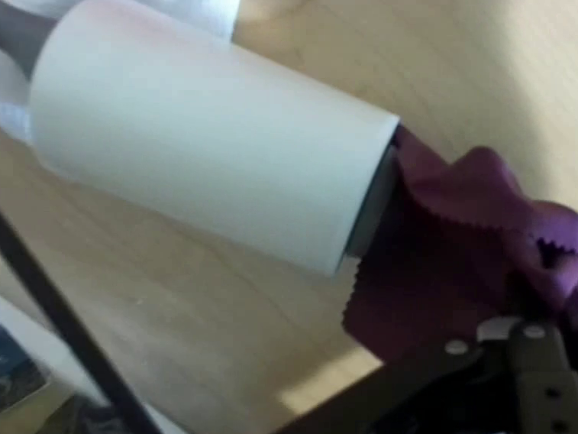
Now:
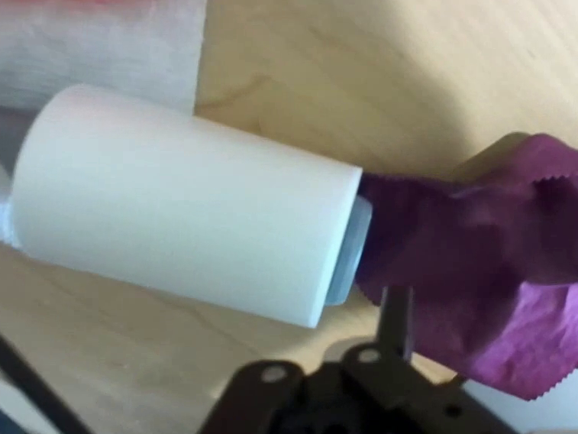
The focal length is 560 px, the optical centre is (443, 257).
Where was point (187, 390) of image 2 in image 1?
[198, 335]
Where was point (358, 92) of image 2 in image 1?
[409, 22]
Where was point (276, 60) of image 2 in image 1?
out of view
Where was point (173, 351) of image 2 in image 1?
[188, 291]
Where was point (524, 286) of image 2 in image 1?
moved
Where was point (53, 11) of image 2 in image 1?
out of view
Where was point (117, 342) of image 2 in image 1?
[132, 275]
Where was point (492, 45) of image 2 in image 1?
out of view
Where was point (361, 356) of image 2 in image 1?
on the gripper
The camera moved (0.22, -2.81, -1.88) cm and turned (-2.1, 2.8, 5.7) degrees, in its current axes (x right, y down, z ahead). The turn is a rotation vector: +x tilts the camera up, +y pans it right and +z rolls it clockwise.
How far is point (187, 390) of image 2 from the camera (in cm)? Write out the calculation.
Same point in image 1: (198, 335)
Lens distortion: small
Without the rotation = (198, 335) rotated by (2.1, -2.8, -5.7) degrees = (174, 341)
Disparity in y = 341 - 390 = -49 px
Pixels from centre = 341 - 257 = 84 px
Depth = (focal length * move down - pixels from centre * move ahead) / disparity = (560 * (-2.81) - 84 * (-1.88)) / (-49) = (-1573.6 - (-157.92)) / (-49) = -1415.68 / (-49) = 28.9 cm
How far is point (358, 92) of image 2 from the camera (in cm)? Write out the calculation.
Same point in image 1: (409, 22)
Lens distortion: small
Without the rotation = (409, 22) rotated by (2.1, -2.8, -5.7) degrees = (356, 2)
Disparity in y = 2 - 92 = -90 px
Pixels from centre = 2 - 257 = -255 px
Depth = (focal length * move down - pixels from centre * move ahead) / disparity = (560 * (-2.81) - (-255) * (-1.88)) / (-90) = (-1573.6 - 479.4) / (-90) = -2053 / (-90) = 22.8 cm
